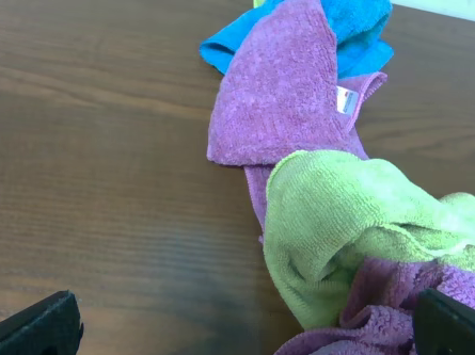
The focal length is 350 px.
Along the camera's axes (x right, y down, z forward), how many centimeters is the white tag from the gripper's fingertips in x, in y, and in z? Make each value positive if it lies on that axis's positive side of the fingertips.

(9.1, -11.5, 20.0)

